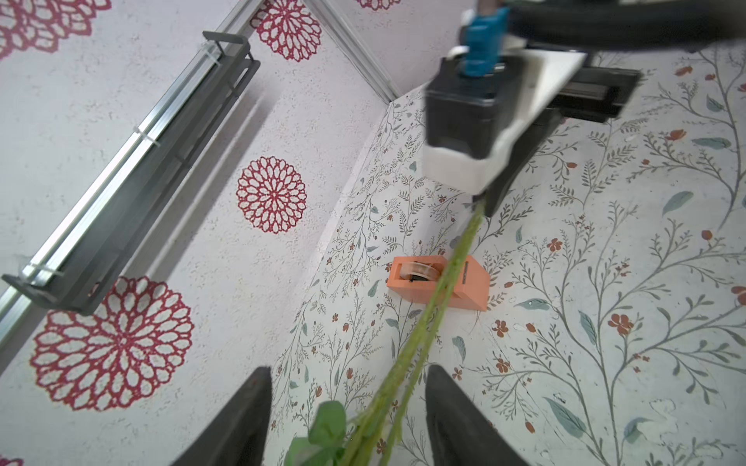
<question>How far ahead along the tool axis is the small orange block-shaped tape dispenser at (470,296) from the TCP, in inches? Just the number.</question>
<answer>6.6</answer>
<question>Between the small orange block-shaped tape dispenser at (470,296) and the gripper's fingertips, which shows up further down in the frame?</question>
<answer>the gripper's fingertips</answer>
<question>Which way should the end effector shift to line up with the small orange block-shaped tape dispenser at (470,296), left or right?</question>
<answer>right</answer>
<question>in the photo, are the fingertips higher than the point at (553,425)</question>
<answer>yes</answer>
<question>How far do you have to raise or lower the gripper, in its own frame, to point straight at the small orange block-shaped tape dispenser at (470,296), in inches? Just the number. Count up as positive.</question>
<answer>-4.2</answer>
